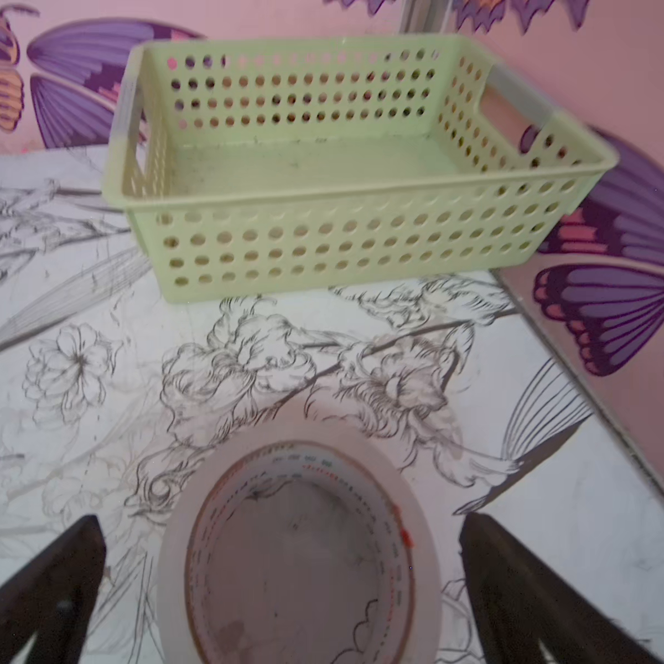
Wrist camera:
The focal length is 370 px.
The distance from the camera to the wide whitish tape roll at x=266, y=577 is 165 millimeters.
Lining the jaws up with the wide whitish tape roll requires a translation of 9 millimeters left and 79 millimeters down.
